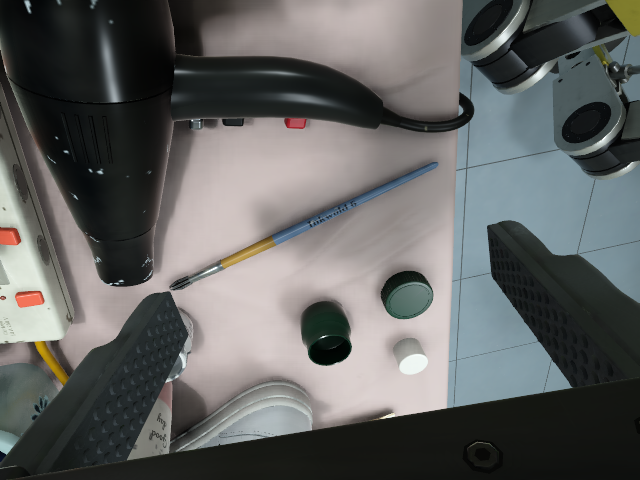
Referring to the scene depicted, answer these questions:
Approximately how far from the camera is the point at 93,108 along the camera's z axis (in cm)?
20.1

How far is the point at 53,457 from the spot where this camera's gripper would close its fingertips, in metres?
0.09

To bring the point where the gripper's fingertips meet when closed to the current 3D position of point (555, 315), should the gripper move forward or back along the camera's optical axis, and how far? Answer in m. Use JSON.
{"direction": "back", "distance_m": 0.052}

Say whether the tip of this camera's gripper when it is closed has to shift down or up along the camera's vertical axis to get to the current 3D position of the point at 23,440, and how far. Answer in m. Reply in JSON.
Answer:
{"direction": "down", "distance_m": 0.030}

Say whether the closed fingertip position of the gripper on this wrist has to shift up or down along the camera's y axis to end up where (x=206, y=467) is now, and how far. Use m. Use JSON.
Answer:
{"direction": "down", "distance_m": 0.018}

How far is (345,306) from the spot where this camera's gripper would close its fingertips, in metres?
0.25

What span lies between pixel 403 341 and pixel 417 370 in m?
0.03

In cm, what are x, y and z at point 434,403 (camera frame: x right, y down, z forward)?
(13.4, 19.1, 50.5)

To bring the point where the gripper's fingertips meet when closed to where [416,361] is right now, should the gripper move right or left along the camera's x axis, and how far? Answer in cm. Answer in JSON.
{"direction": "right", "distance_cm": 9.2}

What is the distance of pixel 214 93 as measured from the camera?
9.36 inches

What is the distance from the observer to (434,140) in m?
0.32

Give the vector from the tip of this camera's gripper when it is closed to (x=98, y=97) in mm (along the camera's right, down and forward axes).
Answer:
(-105, -81, 46)

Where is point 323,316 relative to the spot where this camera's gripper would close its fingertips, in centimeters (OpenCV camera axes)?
(0.0, 5.0, 21.8)

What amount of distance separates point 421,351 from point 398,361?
0.081 ft

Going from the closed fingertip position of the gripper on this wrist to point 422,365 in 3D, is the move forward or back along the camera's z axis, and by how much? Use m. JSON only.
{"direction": "forward", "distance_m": 0.277}

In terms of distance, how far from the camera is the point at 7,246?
0.920 ft

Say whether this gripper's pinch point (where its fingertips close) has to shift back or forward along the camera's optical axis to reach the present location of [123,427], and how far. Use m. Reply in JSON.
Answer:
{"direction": "back", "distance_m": 0.040}

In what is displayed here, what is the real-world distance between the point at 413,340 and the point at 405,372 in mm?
33

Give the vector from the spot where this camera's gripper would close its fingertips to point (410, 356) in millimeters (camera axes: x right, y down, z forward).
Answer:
(85, 98, 266)

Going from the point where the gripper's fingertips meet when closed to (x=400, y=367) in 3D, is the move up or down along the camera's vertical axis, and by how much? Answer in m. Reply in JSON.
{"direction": "down", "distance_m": 0.110}
